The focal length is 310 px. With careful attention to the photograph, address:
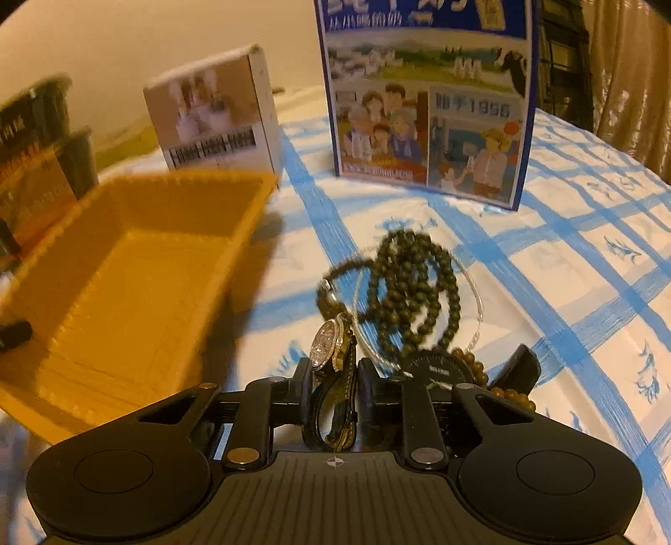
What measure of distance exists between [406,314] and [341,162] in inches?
9.50

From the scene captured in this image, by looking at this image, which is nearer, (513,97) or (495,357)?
(495,357)

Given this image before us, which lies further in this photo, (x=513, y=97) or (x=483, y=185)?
(x=483, y=185)

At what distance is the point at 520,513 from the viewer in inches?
1.41

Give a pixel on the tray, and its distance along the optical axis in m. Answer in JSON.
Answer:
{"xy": [139, 273], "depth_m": 0.264}

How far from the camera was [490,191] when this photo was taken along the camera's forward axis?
0.963ft

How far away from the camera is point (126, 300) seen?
242mm

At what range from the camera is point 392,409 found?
0.085 metres

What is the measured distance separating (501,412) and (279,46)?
120.2 cm

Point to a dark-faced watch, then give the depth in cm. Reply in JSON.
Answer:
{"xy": [436, 369], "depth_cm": 15.6}

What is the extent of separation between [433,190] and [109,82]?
3.851ft

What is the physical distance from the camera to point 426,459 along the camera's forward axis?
5.5cm

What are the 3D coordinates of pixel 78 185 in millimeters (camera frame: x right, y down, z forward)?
(-309, -126, 269)

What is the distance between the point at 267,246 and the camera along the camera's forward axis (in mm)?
291

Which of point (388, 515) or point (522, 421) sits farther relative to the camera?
point (522, 421)

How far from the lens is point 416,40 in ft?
0.727

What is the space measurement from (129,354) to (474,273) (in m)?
0.282

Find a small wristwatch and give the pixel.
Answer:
[331, 348]

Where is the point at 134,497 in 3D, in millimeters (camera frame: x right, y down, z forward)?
(-35, 37, 38)

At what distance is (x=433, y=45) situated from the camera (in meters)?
0.218
